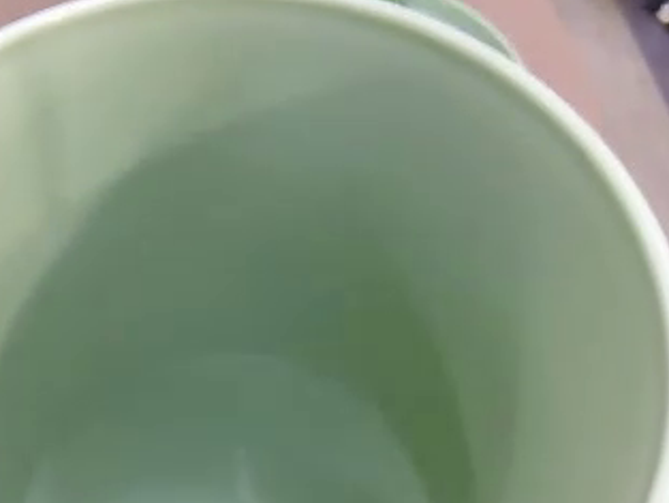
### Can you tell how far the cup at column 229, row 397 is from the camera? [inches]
about 6.2 in

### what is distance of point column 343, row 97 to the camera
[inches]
about 4.7 in

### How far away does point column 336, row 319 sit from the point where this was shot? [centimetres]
about 14.4 cm

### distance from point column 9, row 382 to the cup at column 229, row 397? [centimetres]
about 4.9 cm

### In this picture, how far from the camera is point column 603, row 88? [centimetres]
about 224.6 cm

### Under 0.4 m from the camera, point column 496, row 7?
no

